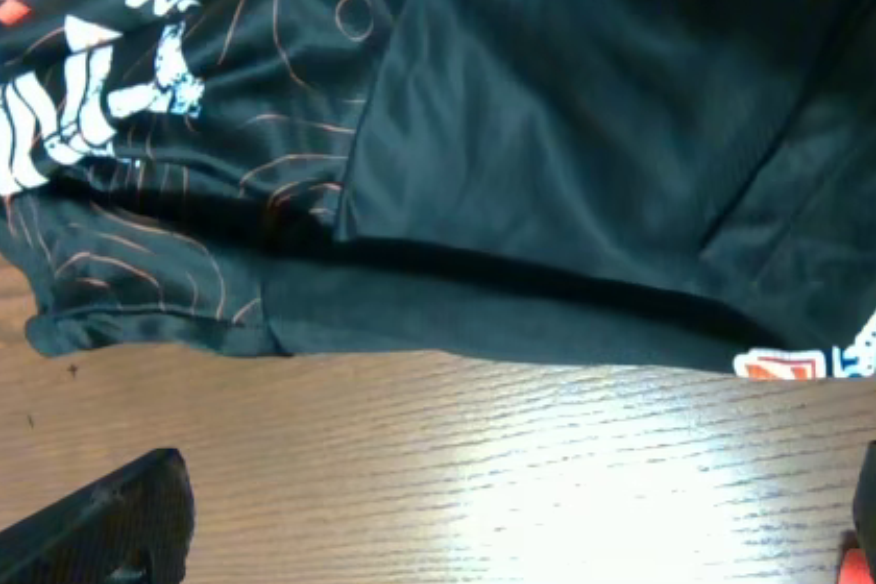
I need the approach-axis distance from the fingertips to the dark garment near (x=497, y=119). About 15.7 cm along the axis.
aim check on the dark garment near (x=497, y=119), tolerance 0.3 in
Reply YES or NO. NO
